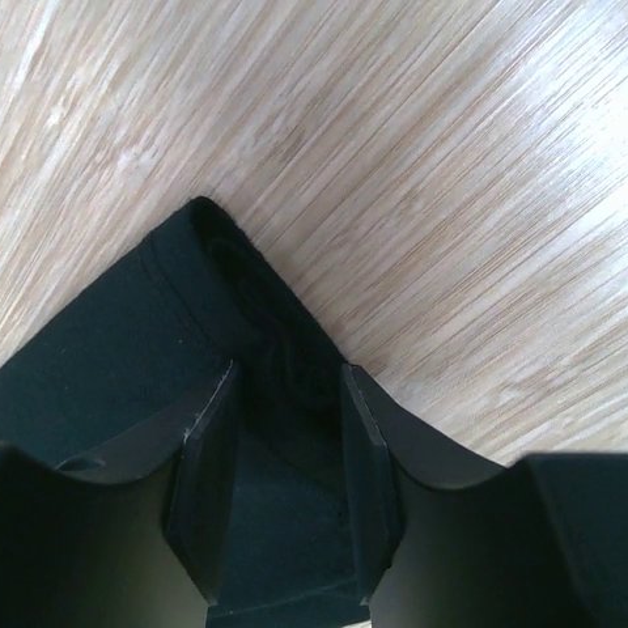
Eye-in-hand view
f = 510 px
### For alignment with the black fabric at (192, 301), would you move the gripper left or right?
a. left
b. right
a

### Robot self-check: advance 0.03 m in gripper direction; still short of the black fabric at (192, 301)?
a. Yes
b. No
b

